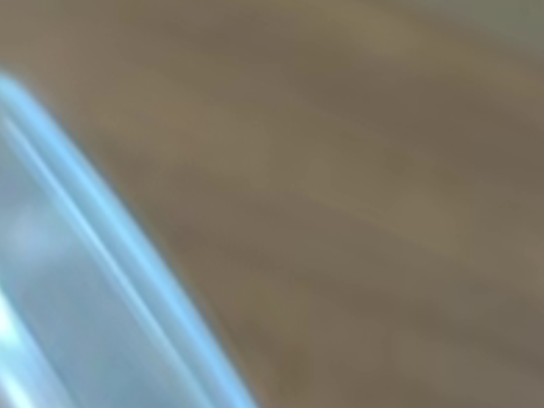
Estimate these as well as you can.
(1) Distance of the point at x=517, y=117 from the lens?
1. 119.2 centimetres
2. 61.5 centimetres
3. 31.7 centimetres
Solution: 2.
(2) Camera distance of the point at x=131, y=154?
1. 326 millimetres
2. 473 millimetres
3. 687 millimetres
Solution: 2.
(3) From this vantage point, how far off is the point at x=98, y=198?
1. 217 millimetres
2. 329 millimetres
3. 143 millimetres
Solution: 2.
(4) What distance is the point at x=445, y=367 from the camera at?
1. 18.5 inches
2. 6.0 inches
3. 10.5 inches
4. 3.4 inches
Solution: 1.
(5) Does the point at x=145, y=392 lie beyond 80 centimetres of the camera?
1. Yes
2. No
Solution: 2.
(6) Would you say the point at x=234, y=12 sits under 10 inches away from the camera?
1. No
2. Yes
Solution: 1.
